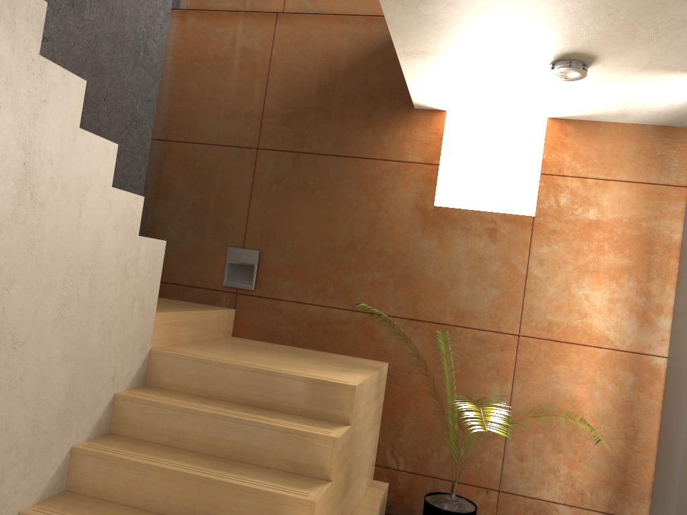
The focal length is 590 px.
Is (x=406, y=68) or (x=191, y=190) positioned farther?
(x=191, y=190)

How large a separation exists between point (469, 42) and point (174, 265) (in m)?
2.41

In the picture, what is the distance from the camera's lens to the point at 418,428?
3.61 m

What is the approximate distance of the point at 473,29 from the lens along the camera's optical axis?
2.54 m

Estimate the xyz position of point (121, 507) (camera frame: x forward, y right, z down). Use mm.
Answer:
(2341, -873, 986)

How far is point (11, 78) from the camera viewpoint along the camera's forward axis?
1.90 m

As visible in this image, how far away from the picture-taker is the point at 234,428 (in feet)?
8.37

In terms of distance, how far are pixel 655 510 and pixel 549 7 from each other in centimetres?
266

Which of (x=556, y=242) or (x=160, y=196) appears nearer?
(x=556, y=242)

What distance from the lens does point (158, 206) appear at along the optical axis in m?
4.09

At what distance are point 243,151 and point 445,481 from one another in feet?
8.05

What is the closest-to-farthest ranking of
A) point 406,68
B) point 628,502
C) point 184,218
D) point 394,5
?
point 394,5
point 406,68
point 628,502
point 184,218

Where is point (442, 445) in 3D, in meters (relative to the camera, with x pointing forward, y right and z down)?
(3.57, 0.59, 1.13)

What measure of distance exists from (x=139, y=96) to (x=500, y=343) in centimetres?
281

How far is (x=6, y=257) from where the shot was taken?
6.49ft

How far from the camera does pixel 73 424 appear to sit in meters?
2.43

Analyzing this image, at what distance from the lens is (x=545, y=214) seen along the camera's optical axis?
3.53 m

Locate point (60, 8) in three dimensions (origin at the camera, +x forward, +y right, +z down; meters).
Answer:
(3.16, -1.50, -1.32)

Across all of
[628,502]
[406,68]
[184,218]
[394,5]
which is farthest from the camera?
[184,218]

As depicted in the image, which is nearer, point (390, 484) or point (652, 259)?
point (652, 259)

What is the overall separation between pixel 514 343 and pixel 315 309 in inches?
48.6

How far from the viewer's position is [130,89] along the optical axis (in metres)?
3.84

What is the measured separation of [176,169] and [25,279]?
6.97 feet
